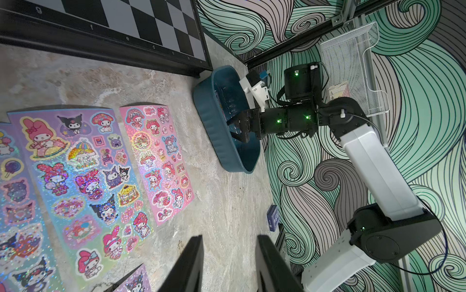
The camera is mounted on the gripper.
As viewed by the camera, the chessboard seen at (x=159, y=25) sits, relative to the gripper fingers, on the left.
Sliding the shallow dark teal plastic tub seen at (x=212, y=91) over to the chessboard seen at (x=159, y=25) would move it in the image in this vertical direction: up.
Horizontally, the shallow dark teal plastic tub seen at (x=212, y=91) falls on this side of the gripper in the photo: left
